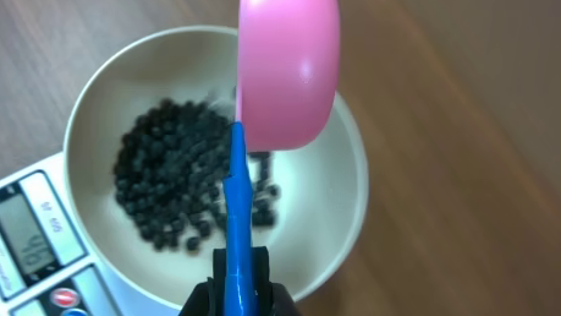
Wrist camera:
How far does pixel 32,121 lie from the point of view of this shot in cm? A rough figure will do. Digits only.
28

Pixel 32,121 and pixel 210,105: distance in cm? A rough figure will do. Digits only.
14

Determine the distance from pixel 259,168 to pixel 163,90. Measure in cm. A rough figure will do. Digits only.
9

